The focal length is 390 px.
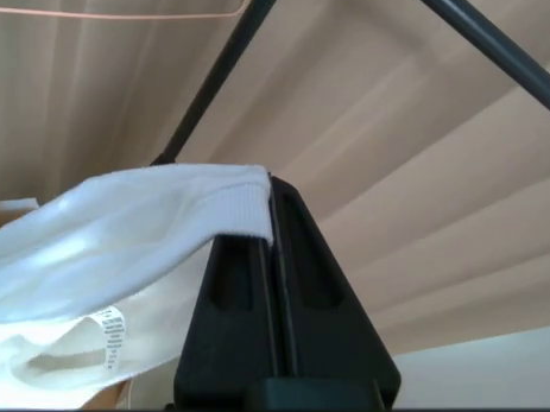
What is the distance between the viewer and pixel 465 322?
3.554ft

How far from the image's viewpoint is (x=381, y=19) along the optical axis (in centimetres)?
52.9

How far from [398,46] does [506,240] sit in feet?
1.57

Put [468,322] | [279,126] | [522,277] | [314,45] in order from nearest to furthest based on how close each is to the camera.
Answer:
1. [314,45]
2. [279,126]
3. [522,277]
4. [468,322]

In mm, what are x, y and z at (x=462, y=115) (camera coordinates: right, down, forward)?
(281, -137, 613)

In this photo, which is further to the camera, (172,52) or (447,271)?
(447,271)

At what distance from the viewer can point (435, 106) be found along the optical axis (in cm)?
61.1

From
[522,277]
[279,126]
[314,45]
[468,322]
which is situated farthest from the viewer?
[468,322]

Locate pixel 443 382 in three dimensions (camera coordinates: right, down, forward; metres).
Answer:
(0.487, 0.516, 1.176)

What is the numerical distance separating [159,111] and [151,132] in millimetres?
67

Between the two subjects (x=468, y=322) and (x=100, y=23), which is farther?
(x=468, y=322)

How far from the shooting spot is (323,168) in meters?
0.77

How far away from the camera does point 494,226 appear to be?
782 millimetres

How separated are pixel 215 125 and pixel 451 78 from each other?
400mm

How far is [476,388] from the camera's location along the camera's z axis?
1.09 meters

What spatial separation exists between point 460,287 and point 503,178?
0.37m

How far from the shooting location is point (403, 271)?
0.97 metres

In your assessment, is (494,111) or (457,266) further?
(457,266)

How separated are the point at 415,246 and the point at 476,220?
0.14 m

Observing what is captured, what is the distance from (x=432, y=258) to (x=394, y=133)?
368 millimetres

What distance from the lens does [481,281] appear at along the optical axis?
933 mm

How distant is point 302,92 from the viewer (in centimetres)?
64.8

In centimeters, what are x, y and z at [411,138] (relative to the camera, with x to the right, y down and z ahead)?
(22.5, -11.3, 66.8)
